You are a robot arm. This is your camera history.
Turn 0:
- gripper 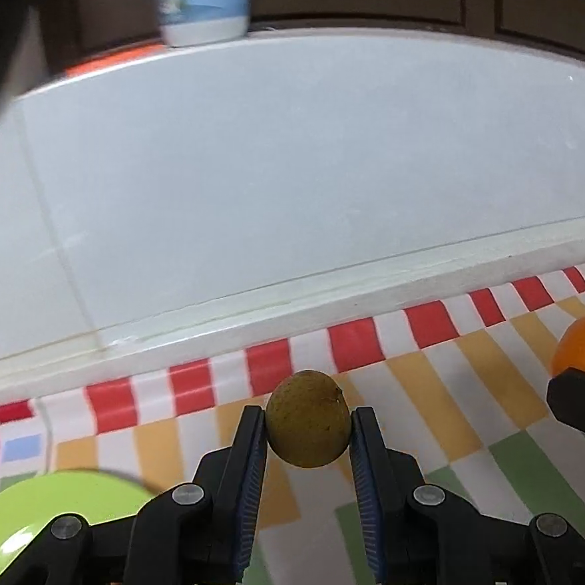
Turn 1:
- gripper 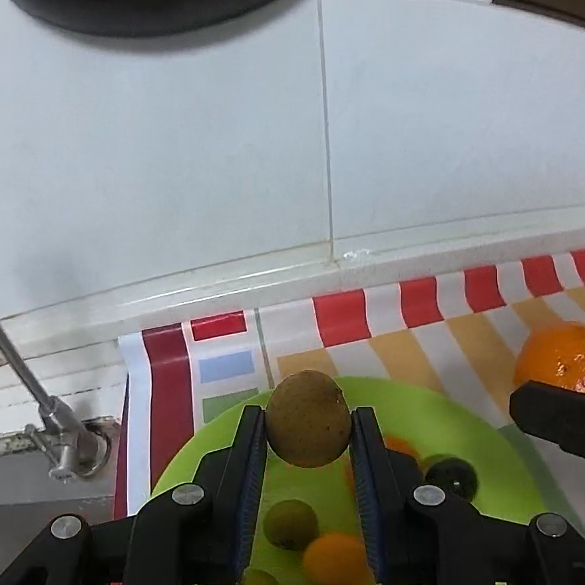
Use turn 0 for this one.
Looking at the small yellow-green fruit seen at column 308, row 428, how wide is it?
0.9 in
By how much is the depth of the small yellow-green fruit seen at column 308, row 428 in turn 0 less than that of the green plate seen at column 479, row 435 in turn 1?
4.6 in
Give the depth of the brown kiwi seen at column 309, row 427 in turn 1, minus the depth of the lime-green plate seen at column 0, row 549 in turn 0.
-3.4 in
